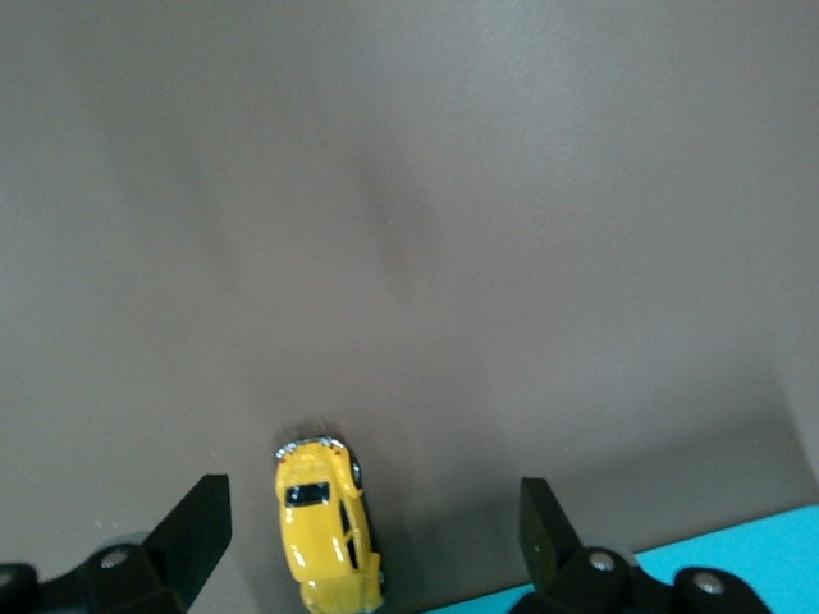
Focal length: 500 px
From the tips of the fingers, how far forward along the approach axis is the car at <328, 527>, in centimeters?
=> 9.6 cm
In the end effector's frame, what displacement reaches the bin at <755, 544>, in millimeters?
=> Right: 203 mm; down: 83 mm; forward: 98 mm
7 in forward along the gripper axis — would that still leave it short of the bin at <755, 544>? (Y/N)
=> N
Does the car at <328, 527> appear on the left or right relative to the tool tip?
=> Left
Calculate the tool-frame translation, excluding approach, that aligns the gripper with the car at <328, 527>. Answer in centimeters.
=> Left: 3.4 cm; down: 7.0 cm
